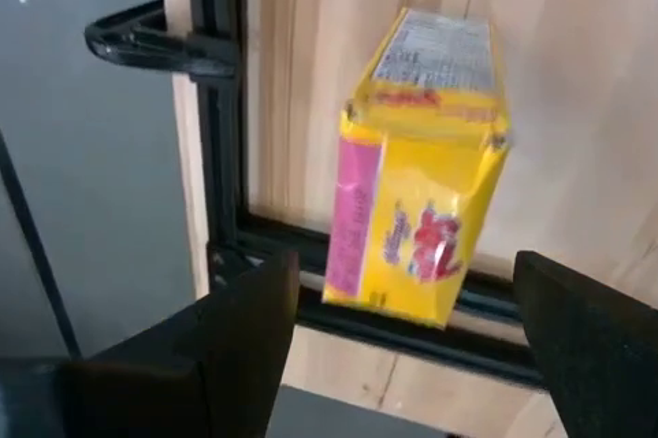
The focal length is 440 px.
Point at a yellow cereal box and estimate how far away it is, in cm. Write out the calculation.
Pixel: (419, 163)
Edges: (340, 147), (496, 183)
Apparent size = sqrt((496 - 340)^2 + (183 - 147)^2) = 160 px
Actual size ≈ 3.9 cm
Distance = focal length * actual size / apparent size = 440 * 3.9 / 160 = 10.7 cm
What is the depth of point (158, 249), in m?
1.630
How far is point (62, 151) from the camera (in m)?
1.459
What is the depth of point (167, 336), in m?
0.063
